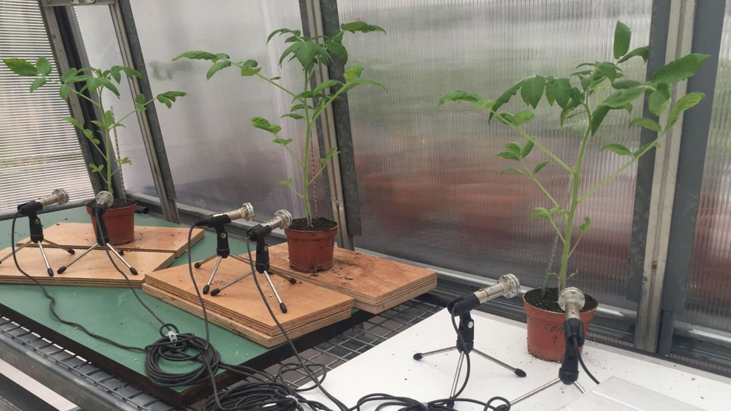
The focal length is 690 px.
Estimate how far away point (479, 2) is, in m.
1.40
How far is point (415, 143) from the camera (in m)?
1.60
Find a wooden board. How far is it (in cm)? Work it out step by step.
Position in the image: (250, 298)
Edges: (146, 279), (348, 311)
Size in pixels = √((348 - 146)² + (311 - 279)²) = 205 px
Physical size ≈ 42.5 cm
Distance = focal length · physical size / size in pixels = 690 · 42.5 / 205 = 143.0 cm
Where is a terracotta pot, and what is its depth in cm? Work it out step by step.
Position in the image: (549, 331)
Edges: (527, 338), (596, 313)
Size in pixels = √((596 - 527)² + (338 - 313)²) = 73 px
Physical size ≈ 12.5 cm
Distance = focal length · physical size / size in pixels = 690 · 12.5 / 73 = 118.2 cm
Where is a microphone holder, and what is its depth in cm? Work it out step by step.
Position in the image: (466, 349)
Edges: (416, 352), (525, 371)
Size in pixels = √((525 - 416)² + (371 - 352)²) = 111 px
Physical size ≈ 18.2 cm
Distance = focal length · physical size / size in pixels = 690 · 18.2 / 111 = 113.1 cm
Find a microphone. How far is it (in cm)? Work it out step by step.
Position in the image: (571, 333)
Edges: (569, 384), (573, 287)
Size in pixels = √((573 - 569)² + (384 - 287)²) = 97 px
Physical size ≈ 15.0 cm
Distance = focal length · physical size / size in pixels = 690 · 15.0 / 97 = 106.7 cm
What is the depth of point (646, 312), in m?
1.28
